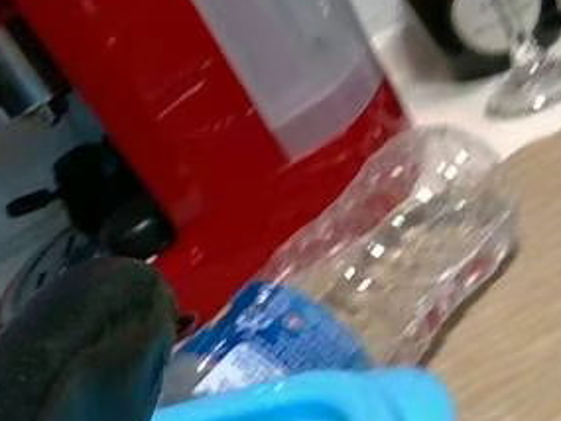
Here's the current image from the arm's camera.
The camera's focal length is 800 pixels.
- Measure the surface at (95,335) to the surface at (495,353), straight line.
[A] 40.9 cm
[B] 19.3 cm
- [B] 19.3 cm
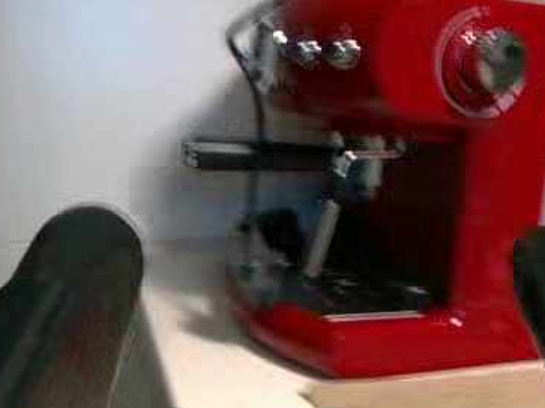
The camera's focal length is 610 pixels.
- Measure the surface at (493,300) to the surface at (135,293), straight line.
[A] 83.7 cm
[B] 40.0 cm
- [B] 40.0 cm
